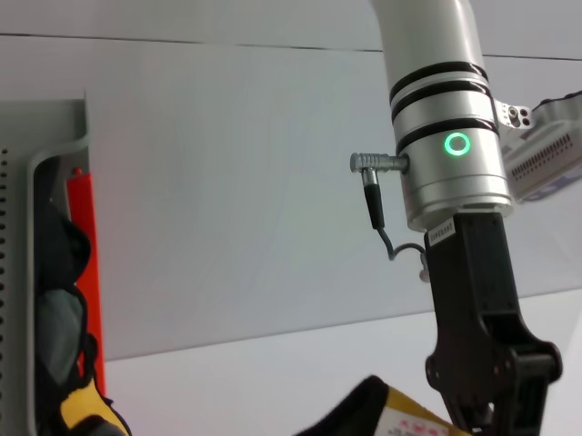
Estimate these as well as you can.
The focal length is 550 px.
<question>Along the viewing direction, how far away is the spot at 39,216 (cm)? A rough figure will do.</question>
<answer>Approximately 35 cm</answer>
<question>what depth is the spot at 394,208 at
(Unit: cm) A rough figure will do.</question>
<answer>Approximately 70 cm</answer>
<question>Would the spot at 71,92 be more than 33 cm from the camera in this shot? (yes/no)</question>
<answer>Yes</answer>
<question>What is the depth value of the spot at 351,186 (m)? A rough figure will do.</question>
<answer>Approximately 0.67 m</answer>
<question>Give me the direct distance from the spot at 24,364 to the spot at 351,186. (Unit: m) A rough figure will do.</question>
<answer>Approximately 0.45 m</answer>
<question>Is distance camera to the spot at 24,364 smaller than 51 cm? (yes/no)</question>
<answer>Yes</answer>
